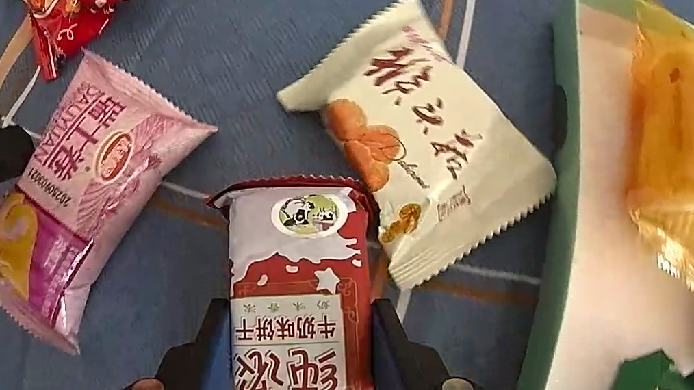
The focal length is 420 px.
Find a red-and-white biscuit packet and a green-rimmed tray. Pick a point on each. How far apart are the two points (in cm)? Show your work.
Red-and-white biscuit packet: pixel (299, 281), depth ~ 11.4 cm
Green-rimmed tray: pixel (562, 117), depth ~ 12.6 cm
Offset across the image ~ 10.7 cm
Depth offset = 12.6 - 11.4 = 1.2 cm
Total distance = sqrt(offset across the image**2 + depth offset**2) = sqrt(10.7**2 + 1.2**2) = 10.8 cm
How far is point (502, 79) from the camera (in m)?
0.146
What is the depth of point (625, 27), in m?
0.127
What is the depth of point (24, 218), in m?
0.132
